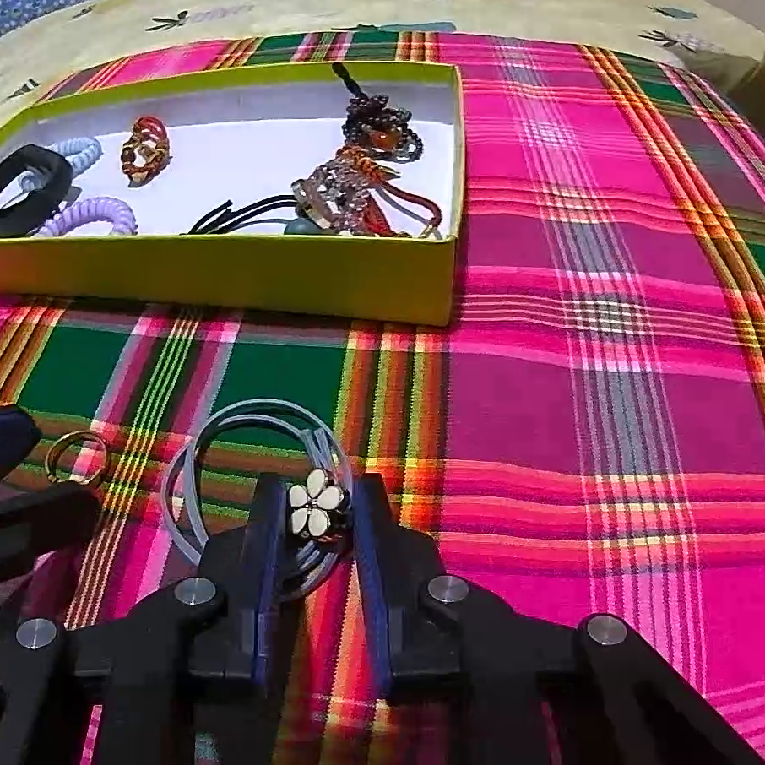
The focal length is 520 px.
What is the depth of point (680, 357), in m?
0.140
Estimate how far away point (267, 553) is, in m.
0.091
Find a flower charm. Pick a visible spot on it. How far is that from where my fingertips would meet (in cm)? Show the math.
Where the fingertips would meet: at (319, 503), depth: about 12.9 cm
Flower charm: at (316, 500), depth: about 11.6 cm
Ahead = object depth - fingertip depth = 11.6 - 12.9 = -1.3 cm
Right of the fingertips: about -0.1 cm
Down from the fingertips: about -0.5 cm
Total distance = sqrt(ahead^2 + right^2 + down^2) = sqrt((-1.3)^2 + (-0.1)^2 + (-0.5)^2) = 1.4 cm
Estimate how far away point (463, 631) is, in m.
0.069
